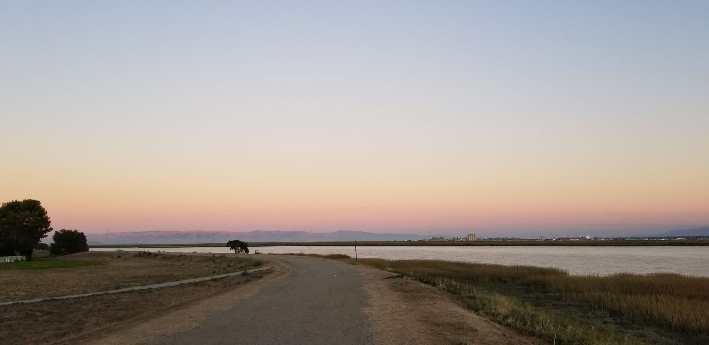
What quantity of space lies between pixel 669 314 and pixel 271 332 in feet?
59.9

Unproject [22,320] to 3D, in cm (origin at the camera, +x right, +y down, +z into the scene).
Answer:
(-1134, 505, 1627)

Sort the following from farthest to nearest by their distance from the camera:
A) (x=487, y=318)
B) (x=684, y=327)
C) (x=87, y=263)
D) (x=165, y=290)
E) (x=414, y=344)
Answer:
1. (x=87, y=263)
2. (x=165, y=290)
3. (x=684, y=327)
4. (x=487, y=318)
5. (x=414, y=344)

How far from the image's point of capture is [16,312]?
1784cm

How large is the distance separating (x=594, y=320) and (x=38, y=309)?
76.6 feet

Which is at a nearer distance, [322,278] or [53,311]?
[53,311]

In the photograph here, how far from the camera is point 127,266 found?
56.1m

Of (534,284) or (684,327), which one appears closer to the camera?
(684,327)

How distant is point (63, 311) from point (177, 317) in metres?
5.87

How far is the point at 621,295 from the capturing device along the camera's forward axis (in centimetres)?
2655

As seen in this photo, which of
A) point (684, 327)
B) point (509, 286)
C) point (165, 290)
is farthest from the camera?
point (509, 286)

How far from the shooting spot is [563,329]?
14.7 m

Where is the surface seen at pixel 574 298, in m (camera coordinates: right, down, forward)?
(12.85, 7.35, 27.83)

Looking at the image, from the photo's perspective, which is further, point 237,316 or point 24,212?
point 24,212

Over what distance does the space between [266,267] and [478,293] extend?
75.1 ft

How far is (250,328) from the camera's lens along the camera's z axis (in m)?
13.6

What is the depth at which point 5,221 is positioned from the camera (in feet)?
219

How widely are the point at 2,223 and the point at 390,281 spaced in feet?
213

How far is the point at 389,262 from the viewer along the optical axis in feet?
175

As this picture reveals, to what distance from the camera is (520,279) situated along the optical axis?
122 ft

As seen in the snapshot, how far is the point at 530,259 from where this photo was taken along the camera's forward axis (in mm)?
69750

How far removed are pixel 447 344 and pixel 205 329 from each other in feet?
22.5

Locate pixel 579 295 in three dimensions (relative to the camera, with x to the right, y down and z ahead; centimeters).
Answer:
(1322, 721, 2792)
